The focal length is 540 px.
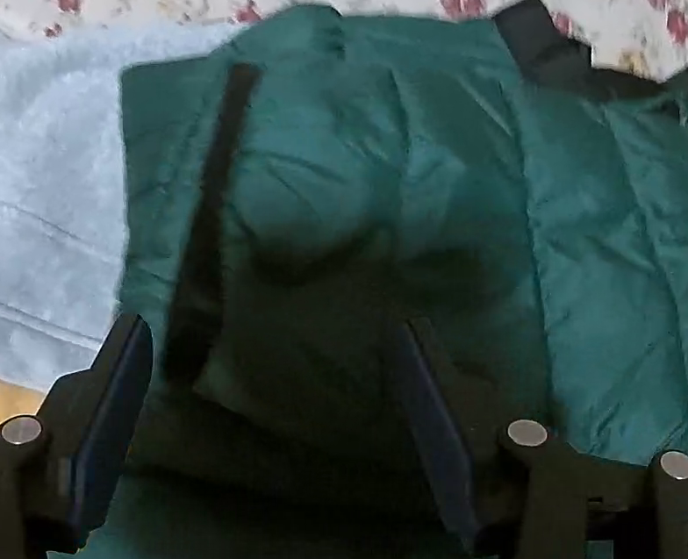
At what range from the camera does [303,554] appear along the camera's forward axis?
0.15 metres

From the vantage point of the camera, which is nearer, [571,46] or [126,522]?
[126,522]

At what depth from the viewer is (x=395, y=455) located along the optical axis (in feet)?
0.50

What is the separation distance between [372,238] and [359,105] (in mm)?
45

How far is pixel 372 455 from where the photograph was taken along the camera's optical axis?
153 millimetres

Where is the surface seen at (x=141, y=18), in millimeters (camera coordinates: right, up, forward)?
(-119, 154, 279)

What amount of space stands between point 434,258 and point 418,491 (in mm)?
71

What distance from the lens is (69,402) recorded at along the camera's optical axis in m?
0.08

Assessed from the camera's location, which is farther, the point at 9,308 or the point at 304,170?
the point at 9,308

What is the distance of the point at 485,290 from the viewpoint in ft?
0.50

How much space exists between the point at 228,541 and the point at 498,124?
156mm

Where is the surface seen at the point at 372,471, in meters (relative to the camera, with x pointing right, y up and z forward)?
(0.010, -0.058, 0.156)

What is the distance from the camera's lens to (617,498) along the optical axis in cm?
7.5

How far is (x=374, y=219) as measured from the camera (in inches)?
6.16

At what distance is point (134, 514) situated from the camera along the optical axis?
5.75 inches

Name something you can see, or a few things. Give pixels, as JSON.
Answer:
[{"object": "green puffy jacket", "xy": [673, 240]}]

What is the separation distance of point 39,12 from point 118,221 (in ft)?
0.58

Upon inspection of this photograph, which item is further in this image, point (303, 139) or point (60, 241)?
point (60, 241)
